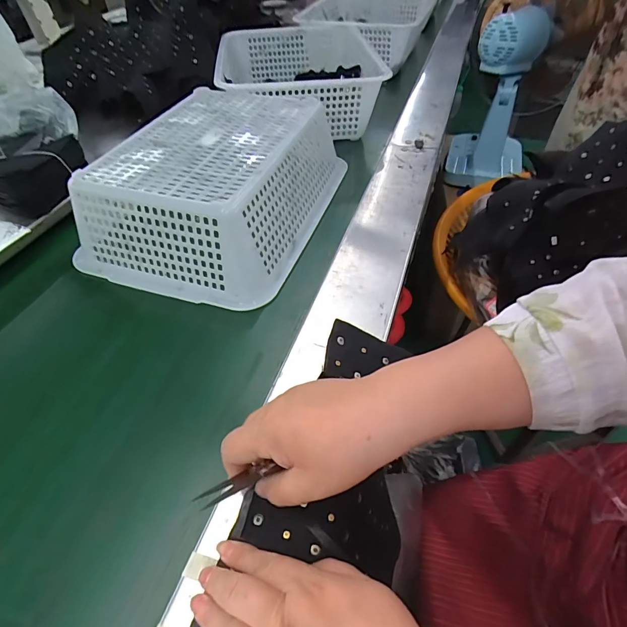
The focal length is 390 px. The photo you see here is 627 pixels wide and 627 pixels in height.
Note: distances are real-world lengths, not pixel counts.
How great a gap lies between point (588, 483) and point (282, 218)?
45.1cm

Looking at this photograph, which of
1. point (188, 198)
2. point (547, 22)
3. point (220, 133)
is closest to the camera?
point (188, 198)

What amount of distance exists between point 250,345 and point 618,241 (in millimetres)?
470

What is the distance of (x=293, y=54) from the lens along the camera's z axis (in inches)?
35.31

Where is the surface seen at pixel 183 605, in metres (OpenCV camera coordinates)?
(-0.083, 0.187, 0.248)

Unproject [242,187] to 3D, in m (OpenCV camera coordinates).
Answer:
(-0.081, -0.143, 0.437)

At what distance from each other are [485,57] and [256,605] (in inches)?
42.02

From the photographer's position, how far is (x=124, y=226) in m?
0.46

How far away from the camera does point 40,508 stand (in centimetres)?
32.7

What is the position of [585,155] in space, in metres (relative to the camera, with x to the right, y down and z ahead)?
(0.412, -0.240, 0.587)

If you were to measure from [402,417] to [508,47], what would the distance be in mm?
960

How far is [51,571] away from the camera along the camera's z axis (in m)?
0.30

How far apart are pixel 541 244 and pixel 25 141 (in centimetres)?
77.2

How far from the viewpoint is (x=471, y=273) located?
0.61 m

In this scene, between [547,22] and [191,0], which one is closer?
[547,22]

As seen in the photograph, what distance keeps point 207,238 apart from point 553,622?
50.1 centimetres

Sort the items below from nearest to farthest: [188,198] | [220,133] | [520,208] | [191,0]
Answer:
[188,198] < [220,133] < [520,208] < [191,0]

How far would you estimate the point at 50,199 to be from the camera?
571 millimetres

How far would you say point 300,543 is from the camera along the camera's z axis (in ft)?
0.88

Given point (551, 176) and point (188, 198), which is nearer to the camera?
point (188, 198)

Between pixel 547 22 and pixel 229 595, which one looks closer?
pixel 229 595

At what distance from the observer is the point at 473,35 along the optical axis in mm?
1088

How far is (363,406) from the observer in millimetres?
240
